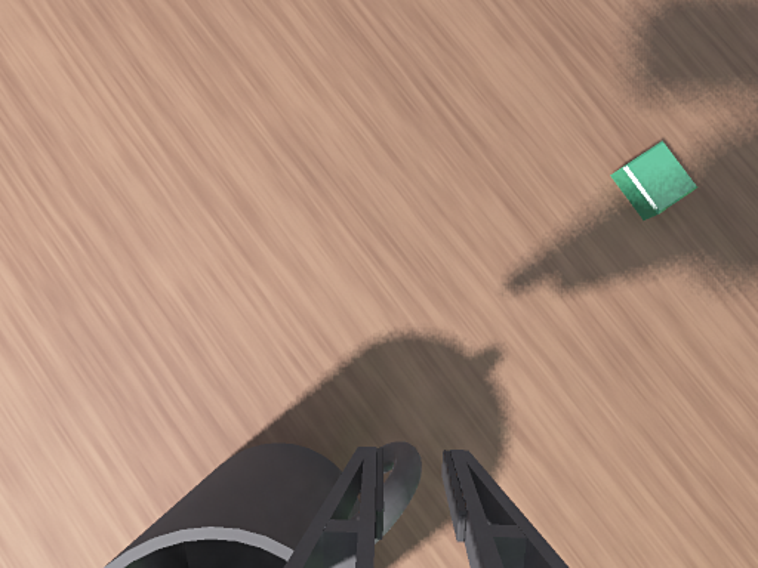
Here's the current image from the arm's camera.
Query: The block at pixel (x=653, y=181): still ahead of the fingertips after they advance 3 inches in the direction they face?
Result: Yes
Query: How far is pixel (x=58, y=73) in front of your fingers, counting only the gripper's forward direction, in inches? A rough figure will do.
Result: 5 inches
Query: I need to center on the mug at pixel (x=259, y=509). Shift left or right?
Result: Left
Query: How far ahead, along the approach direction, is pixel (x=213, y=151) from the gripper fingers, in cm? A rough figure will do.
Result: 13 centimeters
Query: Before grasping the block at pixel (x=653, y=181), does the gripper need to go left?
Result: No
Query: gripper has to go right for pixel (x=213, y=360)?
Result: No
